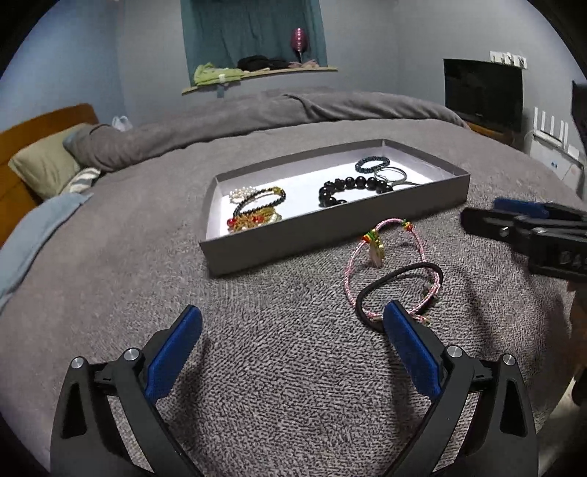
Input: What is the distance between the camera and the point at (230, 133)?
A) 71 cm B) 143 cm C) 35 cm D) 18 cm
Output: A
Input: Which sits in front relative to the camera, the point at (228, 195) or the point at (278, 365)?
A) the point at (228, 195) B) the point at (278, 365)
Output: B
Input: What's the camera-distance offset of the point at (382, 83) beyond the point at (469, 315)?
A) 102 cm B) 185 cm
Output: B
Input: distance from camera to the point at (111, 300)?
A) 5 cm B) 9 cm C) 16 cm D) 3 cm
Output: C
